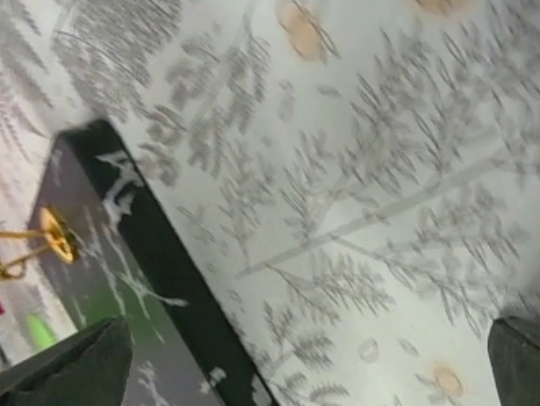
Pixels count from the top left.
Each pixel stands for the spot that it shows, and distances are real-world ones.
(1) Distance of the spot at (324,159) relative to the spot at (223,82)?
Solution: 44mm
(2) Using depth, how far is the spot at (303,275) from the spot at (144,187)?
Solution: 90mm
(3) In terms of distance from the camera, by what margin does the spot at (213,270) exceed the spot at (223,82)?
Solution: 52mm
(4) Say which is nearer to the lens: the spot at (329,267) or the spot at (459,180).
Solution: the spot at (459,180)
(5) How far does the spot at (459,180) sit from the spot at (329,267)?
Solution: 61mm
